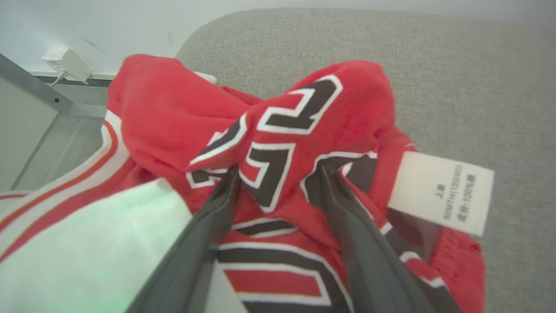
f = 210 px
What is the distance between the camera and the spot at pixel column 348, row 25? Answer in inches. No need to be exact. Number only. 8
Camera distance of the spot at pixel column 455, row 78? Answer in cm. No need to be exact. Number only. 16
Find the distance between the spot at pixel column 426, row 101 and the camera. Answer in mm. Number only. 151
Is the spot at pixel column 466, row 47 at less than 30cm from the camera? yes
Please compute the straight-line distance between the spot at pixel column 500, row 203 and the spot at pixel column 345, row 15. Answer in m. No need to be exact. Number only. 0.22
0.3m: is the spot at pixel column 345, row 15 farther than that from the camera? no
